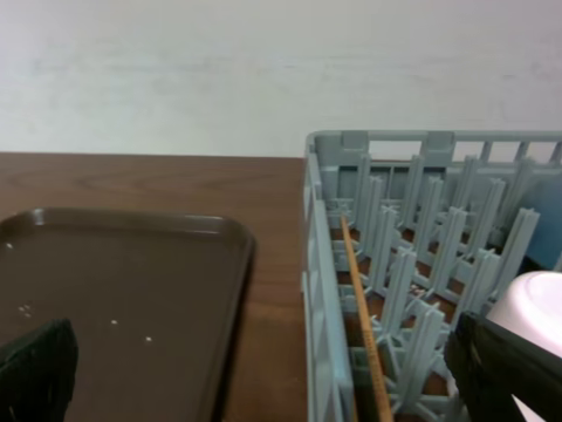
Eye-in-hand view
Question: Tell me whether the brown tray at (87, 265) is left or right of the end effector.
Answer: Left.

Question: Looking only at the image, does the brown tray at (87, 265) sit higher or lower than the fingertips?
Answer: Higher.

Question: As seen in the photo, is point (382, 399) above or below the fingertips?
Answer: Below.

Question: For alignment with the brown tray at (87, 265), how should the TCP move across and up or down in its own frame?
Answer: Left: 17.6 centimetres and down: 14.3 centimetres.

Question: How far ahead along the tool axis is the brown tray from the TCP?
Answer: 25.7 centimetres.

